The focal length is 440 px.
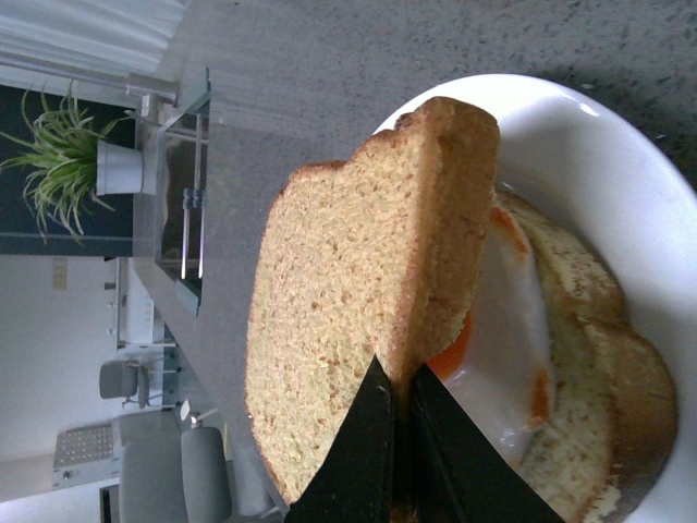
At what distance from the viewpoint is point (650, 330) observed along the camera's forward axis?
111 millimetres

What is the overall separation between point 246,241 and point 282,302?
0.350 meters

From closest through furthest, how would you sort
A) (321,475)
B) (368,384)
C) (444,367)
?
1. (321,475)
2. (368,384)
3. (444,367)

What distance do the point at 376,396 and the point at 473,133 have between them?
5.6cm

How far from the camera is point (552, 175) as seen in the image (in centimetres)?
13.3

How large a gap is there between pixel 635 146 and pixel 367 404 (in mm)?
93

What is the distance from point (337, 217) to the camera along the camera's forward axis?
0.125 meters

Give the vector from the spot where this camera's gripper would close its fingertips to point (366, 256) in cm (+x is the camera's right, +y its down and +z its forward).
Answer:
(-0.4, -2.5, 0.6)

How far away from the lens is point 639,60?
13.0cm

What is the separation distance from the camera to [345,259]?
11.6 centimetres

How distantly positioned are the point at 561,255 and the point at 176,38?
3.463 ft

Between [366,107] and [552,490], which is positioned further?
[366,107]

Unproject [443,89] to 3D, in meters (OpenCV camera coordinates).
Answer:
(0.037, -0.068, 0.167)

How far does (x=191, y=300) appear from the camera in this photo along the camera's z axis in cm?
75.0

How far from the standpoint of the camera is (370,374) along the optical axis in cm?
8.8

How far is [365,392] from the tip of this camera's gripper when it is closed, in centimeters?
1.8

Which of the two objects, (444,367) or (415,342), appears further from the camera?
(444,367)

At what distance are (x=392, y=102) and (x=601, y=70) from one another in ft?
0.407

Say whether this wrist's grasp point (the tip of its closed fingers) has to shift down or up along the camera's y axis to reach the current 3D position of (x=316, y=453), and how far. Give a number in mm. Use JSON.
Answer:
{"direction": "down", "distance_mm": 30}

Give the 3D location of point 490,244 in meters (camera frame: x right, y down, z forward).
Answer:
(0.042, -0.007, 0.129)

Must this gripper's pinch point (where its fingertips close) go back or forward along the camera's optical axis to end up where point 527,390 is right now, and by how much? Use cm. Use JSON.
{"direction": "forward", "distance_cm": 1.9}

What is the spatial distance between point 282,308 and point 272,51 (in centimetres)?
35.2

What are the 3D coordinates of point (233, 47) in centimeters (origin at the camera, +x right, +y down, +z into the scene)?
(-14.7, -27.8, 54.6)

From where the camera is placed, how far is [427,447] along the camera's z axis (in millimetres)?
76

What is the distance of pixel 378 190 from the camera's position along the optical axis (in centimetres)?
10.4

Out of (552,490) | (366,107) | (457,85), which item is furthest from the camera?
(366,107)

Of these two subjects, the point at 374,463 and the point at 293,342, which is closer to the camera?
the point at 374,463
